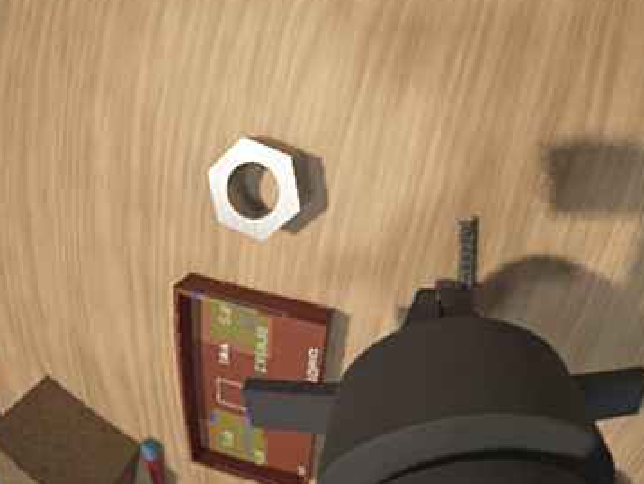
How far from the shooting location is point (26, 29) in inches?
6.54

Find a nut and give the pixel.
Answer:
(236, 195)

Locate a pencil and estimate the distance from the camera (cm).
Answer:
[159, 483], 23.0 cm

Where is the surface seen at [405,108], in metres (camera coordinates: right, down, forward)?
(0.029, -0.048, 0.141)

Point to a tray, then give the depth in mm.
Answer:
[234, 357], 186 mm

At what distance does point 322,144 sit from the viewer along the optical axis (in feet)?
0.496

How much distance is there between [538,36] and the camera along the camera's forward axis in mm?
121

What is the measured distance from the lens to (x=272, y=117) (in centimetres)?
15.2

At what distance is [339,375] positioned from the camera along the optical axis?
0.181m

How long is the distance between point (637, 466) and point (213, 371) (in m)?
0.247

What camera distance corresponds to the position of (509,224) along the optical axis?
0.474 feet

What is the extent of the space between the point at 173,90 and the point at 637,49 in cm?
18.7

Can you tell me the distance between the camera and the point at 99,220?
0.185m

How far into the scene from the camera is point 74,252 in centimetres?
19.5

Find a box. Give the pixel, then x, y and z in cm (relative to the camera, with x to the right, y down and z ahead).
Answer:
(65, 479), at (-15.5, 13.2, 18.2)

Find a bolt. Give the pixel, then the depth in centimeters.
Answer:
[465, 258], 14.5 centimeters

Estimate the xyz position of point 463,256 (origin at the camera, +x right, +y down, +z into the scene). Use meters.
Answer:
(0.052, 0.005, 0.146)
